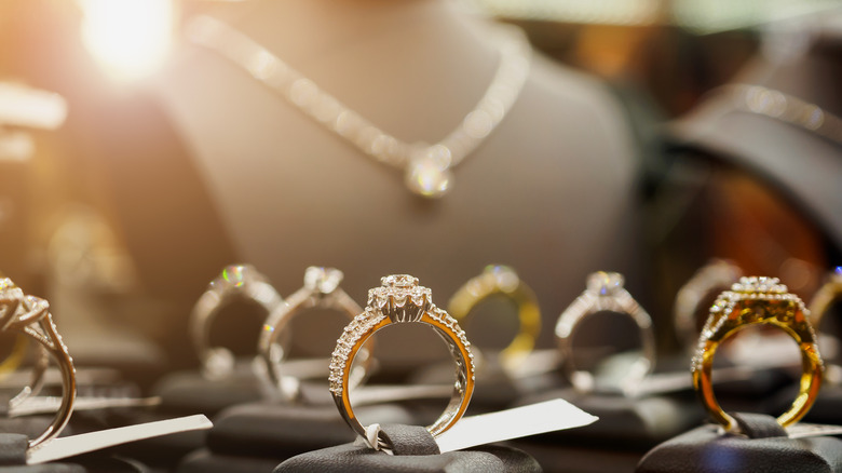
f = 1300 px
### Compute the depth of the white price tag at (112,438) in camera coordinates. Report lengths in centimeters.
About 17.9 cm.

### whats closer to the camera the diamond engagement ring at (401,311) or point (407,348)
The diamond engagement ring at (401,311).

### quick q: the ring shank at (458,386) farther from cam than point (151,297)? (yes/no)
No.

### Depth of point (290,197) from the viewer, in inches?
About 11.5 in.

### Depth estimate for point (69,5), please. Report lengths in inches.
About 11.4 in.

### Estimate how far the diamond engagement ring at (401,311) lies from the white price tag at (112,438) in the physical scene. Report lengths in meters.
About 0.044 m.

